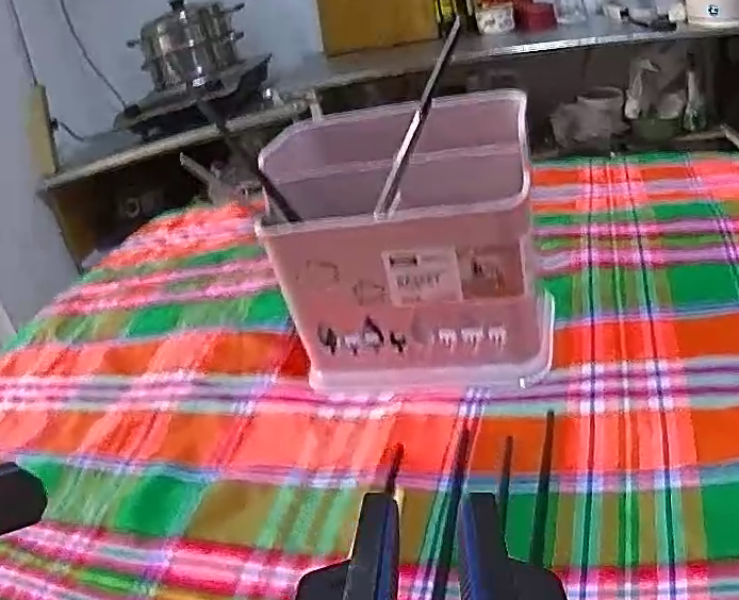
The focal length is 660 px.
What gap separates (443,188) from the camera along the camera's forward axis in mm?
358

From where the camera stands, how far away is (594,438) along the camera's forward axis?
0.303m

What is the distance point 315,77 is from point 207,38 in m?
0.316

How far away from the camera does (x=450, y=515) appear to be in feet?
0.939

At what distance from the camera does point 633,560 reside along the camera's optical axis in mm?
235

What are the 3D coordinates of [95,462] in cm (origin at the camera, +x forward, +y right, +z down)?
(38.7, -17.8, 10.1)

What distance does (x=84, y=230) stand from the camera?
1663 millimetres

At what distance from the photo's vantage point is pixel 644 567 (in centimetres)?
23.1

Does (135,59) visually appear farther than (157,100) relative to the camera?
Yes

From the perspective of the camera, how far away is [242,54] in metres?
1.806

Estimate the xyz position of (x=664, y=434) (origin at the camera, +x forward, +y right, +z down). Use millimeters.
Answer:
(288, 142, 64)

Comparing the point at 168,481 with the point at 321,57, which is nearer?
the point at 168,481

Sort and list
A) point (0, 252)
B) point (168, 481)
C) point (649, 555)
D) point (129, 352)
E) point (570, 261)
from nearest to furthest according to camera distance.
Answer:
point (649, 555) → point (168, 481) → point (570, 261) → point (129, 352) → point (0, 252)

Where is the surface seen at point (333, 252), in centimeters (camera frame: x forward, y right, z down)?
(34.5, -1.9, -2.5)

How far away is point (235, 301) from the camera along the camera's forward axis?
516mm

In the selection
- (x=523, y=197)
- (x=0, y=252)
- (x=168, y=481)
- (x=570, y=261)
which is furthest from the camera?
(x=0, y=252)

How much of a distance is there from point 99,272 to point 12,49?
3.682 feet

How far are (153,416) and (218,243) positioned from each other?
29.0cm

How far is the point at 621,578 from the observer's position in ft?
0.754

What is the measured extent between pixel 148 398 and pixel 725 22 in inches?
51.98

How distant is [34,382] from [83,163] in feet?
3.884

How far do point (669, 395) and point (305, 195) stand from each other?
0.231m
